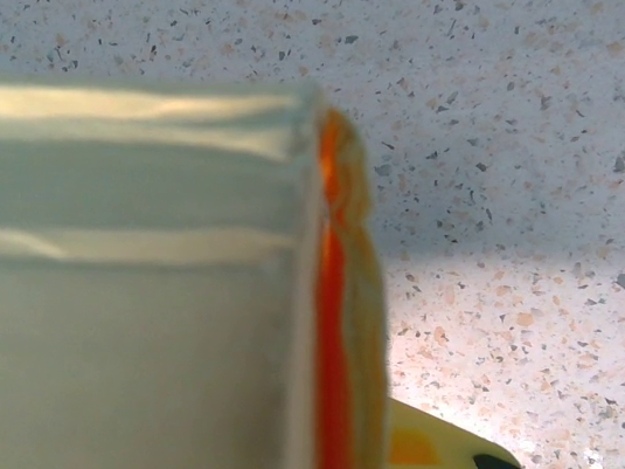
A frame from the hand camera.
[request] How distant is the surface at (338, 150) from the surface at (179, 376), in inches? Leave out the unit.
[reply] 3.0
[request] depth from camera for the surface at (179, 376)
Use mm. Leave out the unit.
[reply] 121
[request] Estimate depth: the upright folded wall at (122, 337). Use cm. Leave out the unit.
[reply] 12.3
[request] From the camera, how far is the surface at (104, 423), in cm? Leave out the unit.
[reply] 11.9
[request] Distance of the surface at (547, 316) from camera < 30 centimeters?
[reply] yes
